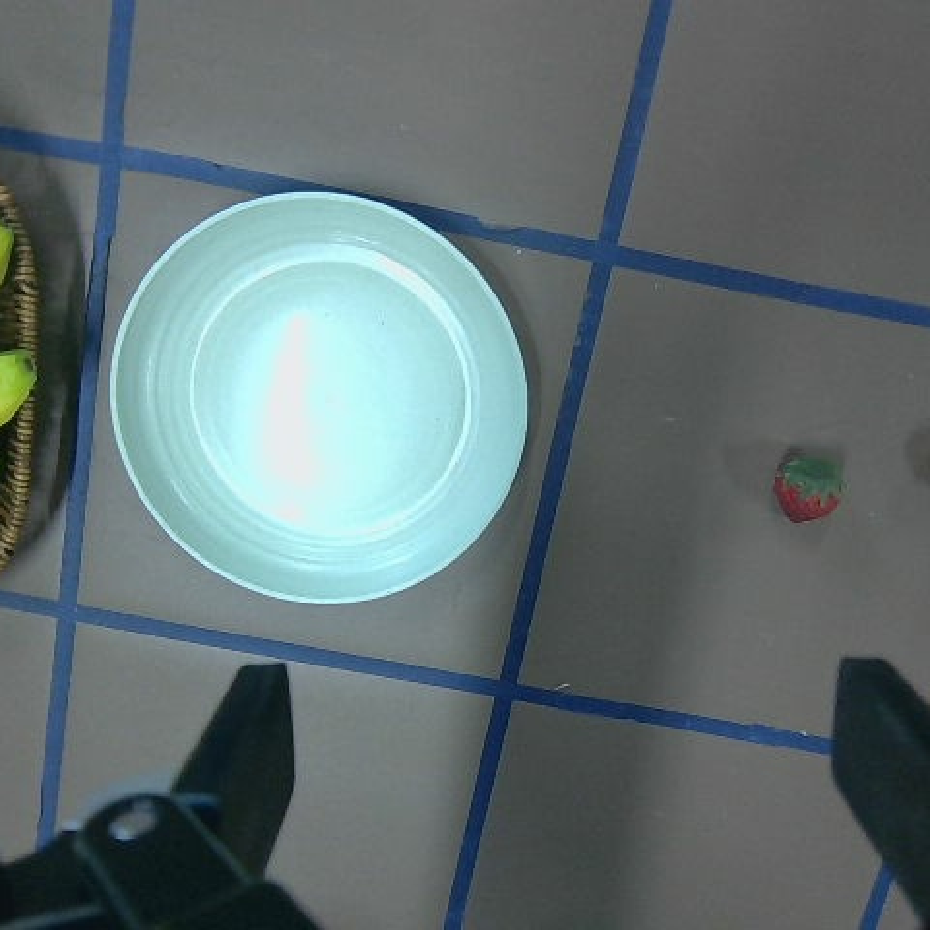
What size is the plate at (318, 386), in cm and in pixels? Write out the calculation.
Real span ≈ 19.6 cm
Opposite edges: (111, 397), (526, 397)
Span in the image = 526 - 111 = 415 px
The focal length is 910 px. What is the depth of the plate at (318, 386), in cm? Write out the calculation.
Depth = focal length * real span / span in the image = 910 * 19.6 / 415 = 43.0 cm
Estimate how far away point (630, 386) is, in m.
0.451
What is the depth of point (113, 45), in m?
0.415
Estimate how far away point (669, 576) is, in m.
0.475
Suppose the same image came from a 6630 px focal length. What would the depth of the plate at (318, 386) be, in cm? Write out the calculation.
Depth = focal length * real span / span in the image = 6630 * 19.6 / 415 = 313.1 cm
